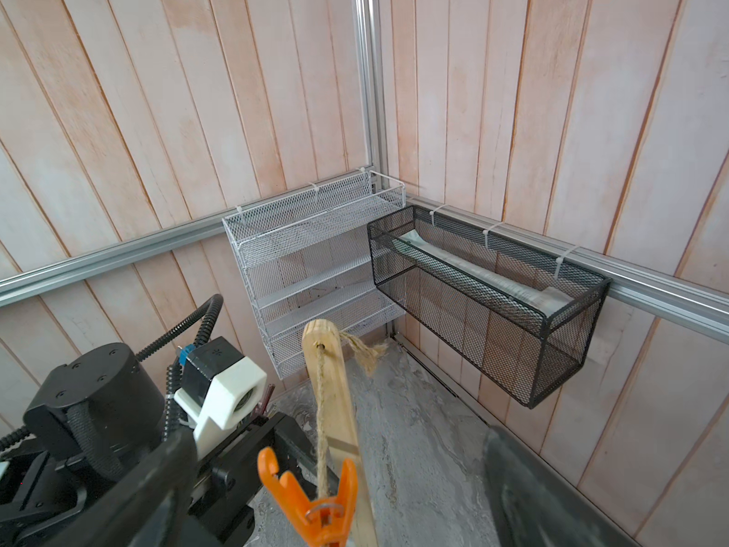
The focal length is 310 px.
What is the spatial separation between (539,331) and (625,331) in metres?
0.169

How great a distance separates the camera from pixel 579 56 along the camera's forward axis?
357mm

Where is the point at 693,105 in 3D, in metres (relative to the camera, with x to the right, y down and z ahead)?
(0.301, -0.144, 0.306)

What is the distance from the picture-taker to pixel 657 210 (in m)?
0.351

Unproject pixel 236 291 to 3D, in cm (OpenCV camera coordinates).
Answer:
(-26.3, 3.4, 60.9)

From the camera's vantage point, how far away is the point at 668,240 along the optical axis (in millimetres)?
352

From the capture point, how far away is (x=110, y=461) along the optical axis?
20.8 centimetres

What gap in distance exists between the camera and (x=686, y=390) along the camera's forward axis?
1.259 ft

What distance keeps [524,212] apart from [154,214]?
1.917 ft

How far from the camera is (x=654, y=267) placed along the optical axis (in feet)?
1.212

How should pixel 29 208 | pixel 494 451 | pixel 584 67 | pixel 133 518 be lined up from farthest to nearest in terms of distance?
pixel 29 208
pixel 584 67
pixel 494 451
pixel 133 518

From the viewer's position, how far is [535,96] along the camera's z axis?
0.405m

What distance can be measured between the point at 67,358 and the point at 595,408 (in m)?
0.845

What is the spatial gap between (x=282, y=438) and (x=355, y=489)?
0.384ft

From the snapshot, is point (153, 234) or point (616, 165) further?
point (153, 234)

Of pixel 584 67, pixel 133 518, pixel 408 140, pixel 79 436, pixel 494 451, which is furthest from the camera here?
pixel 408 140

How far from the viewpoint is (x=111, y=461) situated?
208 millimetres

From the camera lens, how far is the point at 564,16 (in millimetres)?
356

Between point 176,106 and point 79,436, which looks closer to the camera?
point 79,436

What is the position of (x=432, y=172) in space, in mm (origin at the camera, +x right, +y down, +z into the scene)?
(123, -176, 583)

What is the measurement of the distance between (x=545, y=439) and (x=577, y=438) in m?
0.063

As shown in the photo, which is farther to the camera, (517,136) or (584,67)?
(517,136)

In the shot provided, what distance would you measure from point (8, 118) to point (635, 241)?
2.592ft
